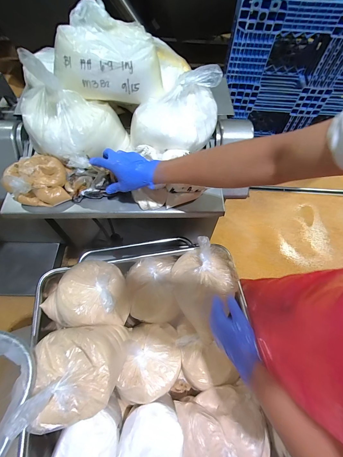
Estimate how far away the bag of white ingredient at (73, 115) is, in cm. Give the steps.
Edges: (25, 78), (129, 148)
Actual span: about 30.0 cm
Span in pixels = sqrt((129 - 25)^2 + (148 - 78)^2) = 125 px
Focal length: about 230 px
Depth = focal length * actual span / span in pixels = 230 * 30.0 / 125 = 55.2 cm
